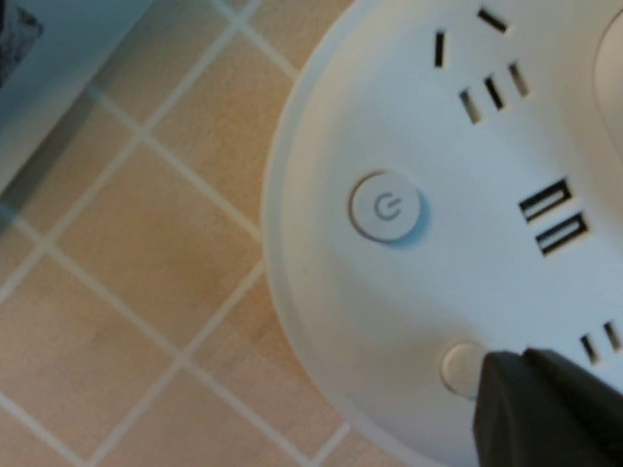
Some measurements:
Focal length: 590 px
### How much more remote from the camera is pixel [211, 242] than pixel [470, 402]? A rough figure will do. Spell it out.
two centimetres

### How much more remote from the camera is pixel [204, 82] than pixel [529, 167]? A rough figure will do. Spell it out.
two centimetres

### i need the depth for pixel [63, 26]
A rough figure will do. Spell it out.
fourteen centimetres

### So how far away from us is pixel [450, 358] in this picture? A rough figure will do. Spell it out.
thirteen centimetres

